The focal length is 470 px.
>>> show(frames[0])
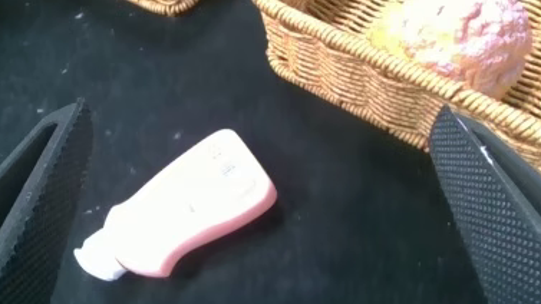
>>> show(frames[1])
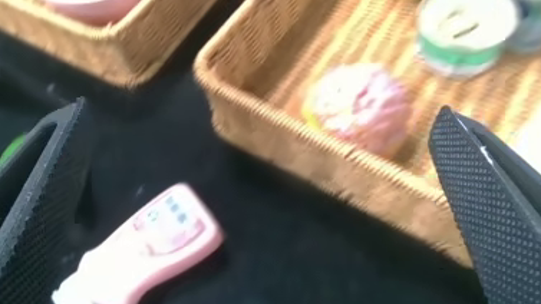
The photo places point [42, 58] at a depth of 452 mm.
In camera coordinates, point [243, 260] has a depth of 319 mm.
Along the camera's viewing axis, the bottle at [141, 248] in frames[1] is 303 mm out.
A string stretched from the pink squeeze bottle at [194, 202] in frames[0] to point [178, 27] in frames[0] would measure 158 mm.
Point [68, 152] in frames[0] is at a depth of 102 mm.
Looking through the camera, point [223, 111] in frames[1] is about 344 mm away.
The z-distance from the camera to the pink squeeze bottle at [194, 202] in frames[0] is 252 mm.
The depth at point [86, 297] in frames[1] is 295 mm.
